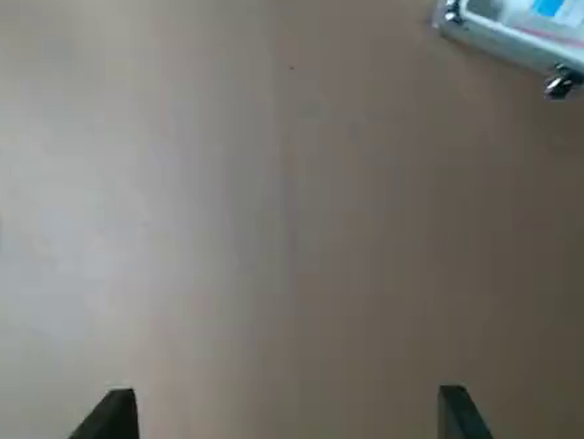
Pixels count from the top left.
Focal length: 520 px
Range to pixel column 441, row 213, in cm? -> 59.0 cm.
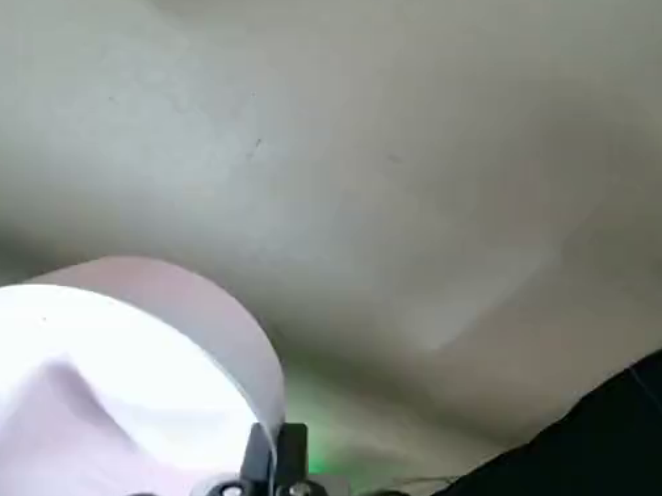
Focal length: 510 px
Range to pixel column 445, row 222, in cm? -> 44.7 cm.
